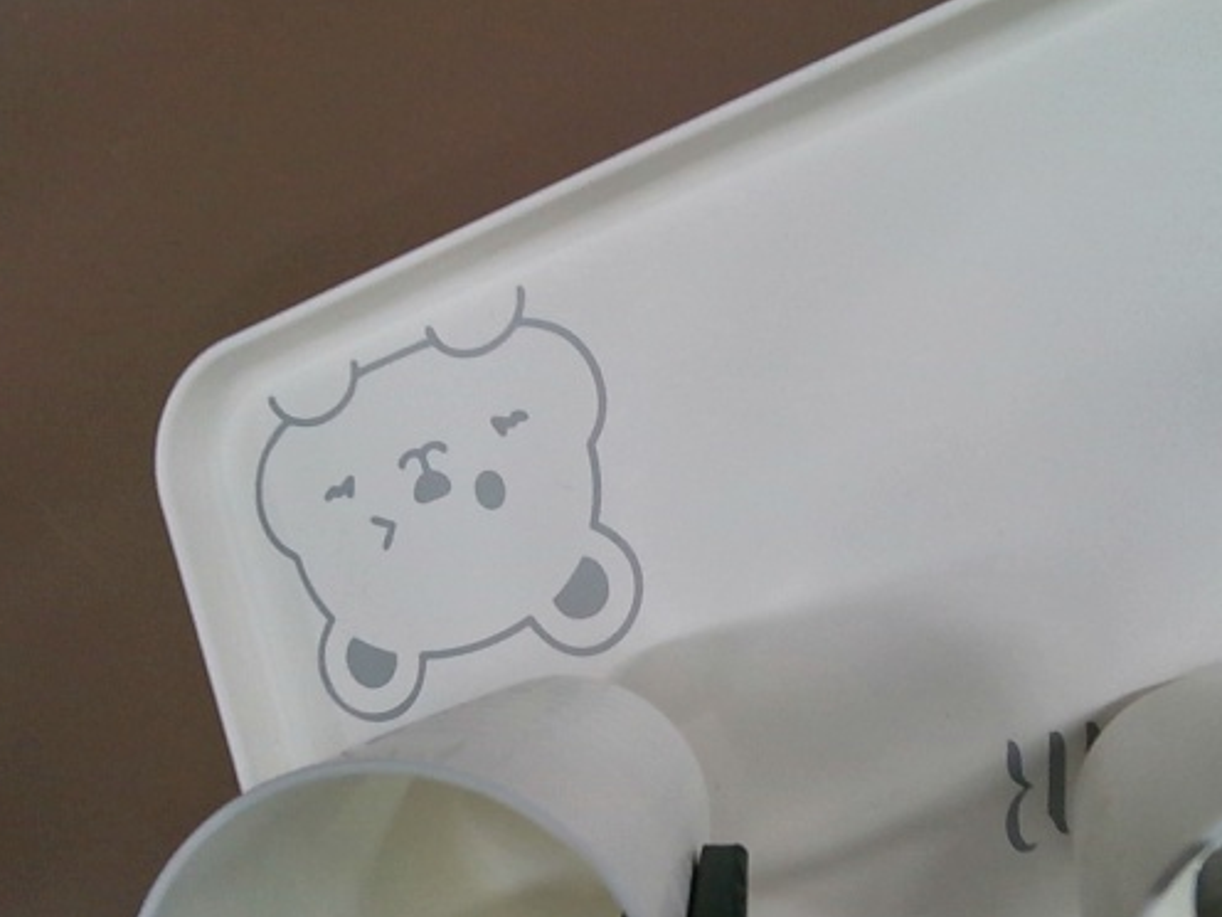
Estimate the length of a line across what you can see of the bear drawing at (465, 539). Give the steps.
Physical size: about 8.0 cm
Endpoints: (393, 351), (505, 643)
Size in the image = sqrt((505 - 393)^2 + (643 - 351)^2) = 313 px
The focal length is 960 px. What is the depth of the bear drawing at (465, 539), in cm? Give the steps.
Distance = focal length * physical size / size in the image = 960 * 8.0 / 313 = 24.5 cm
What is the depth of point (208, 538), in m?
0.25
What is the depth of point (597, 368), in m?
0.23
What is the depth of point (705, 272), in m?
0.22
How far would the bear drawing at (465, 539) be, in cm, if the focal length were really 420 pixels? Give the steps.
Distance = focal length * physical size / size in the image = 420 * 8.0 / 313 = 10.7 cm
